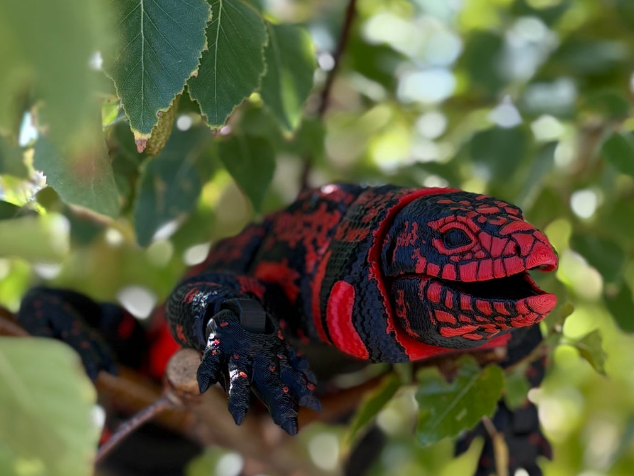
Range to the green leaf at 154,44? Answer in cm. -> 43.5 cm
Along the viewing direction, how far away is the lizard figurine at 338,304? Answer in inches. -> 19.2 in
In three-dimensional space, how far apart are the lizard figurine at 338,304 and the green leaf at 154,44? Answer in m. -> 0.109 m
